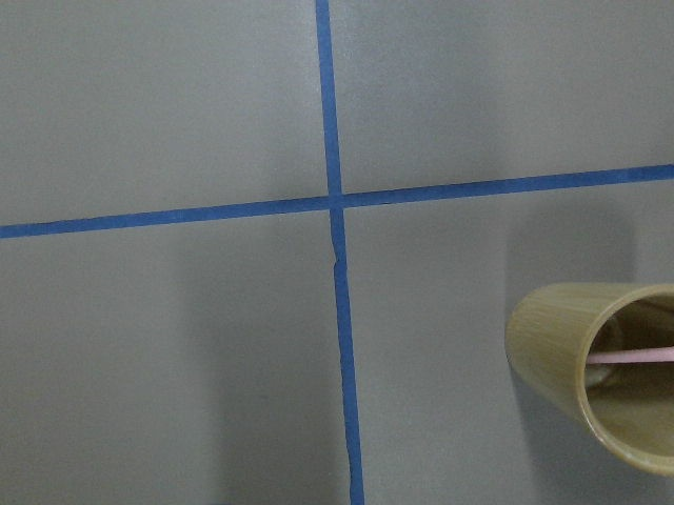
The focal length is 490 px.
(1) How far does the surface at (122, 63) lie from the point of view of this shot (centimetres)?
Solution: roughly 37.5 centimetres
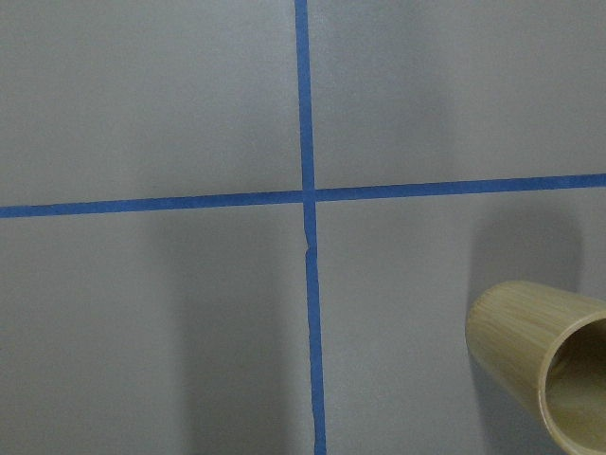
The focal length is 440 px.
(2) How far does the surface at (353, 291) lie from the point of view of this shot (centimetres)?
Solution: roughly 35.7 centimetres
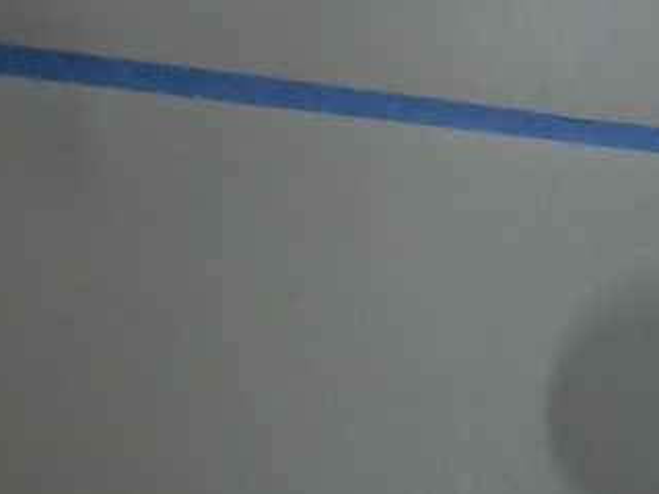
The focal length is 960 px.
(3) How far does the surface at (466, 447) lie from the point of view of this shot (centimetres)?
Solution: roughly 34.8 centimetres
